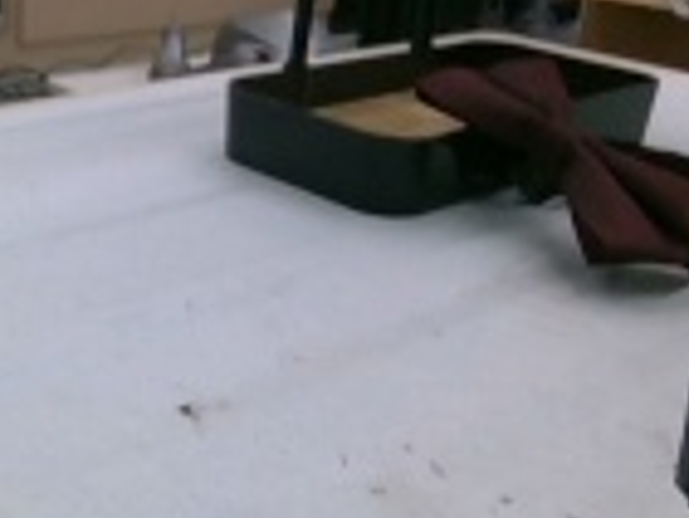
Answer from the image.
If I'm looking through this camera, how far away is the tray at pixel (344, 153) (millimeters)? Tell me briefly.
Estimated at 390 mm.

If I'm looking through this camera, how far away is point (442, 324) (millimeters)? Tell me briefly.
Estimated at 316 mm.

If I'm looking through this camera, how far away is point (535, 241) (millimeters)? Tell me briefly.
Estimated at 387 mm.

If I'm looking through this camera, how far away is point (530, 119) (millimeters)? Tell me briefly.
Estimated at 387 mm.

